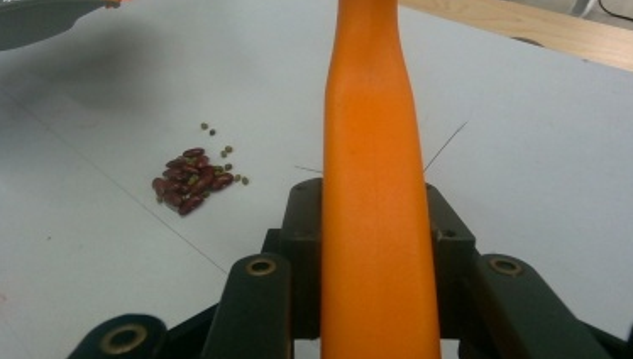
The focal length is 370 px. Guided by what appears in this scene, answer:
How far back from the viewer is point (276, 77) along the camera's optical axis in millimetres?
311

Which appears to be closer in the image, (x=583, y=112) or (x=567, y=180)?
(x=567, y=180)

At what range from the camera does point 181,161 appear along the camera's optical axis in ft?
0.83

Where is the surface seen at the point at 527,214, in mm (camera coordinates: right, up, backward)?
(124, -20, -212)

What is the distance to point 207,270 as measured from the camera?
20.9 cm

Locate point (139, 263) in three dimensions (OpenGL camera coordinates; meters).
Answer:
(-0.103, -0.049, -0.215)

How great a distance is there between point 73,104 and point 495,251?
33.8cm

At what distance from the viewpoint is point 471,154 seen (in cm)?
24.3

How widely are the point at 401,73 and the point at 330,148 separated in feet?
0.10

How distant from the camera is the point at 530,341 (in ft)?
0.17

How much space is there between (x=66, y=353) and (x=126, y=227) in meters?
0.07

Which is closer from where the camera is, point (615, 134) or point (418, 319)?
point (418, 319)

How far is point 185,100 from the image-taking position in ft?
0.99

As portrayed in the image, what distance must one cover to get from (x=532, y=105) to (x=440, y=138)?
0.08 metres

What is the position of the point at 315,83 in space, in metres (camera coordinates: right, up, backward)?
(0.000, 0.078, -0.302)

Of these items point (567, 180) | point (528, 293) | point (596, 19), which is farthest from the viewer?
point (596, 19)

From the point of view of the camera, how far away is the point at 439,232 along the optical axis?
0.256 ft

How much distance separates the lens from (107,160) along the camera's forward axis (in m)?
0.27

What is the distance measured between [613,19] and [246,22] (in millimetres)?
1585

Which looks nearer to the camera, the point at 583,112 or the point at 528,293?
the point at 528,293

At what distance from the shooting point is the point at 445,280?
0.08m

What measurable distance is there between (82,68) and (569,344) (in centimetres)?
40.5

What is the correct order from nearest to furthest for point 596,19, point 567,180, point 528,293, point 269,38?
point 528,293 → point 567,180 → point 269,38 → point 596,19
